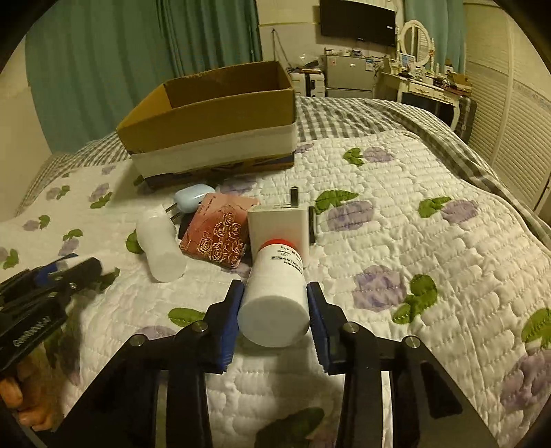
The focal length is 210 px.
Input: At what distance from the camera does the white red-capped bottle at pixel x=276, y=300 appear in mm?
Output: 87
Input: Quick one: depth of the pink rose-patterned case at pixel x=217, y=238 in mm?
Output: 186
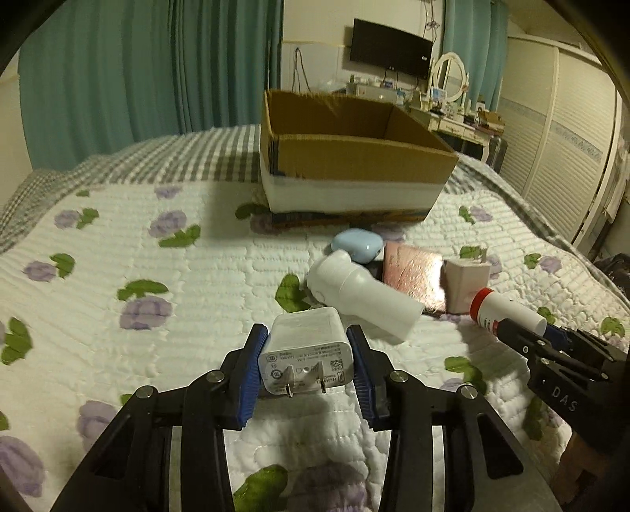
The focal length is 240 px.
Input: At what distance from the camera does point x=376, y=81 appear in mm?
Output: 1366
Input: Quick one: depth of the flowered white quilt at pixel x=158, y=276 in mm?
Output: 197
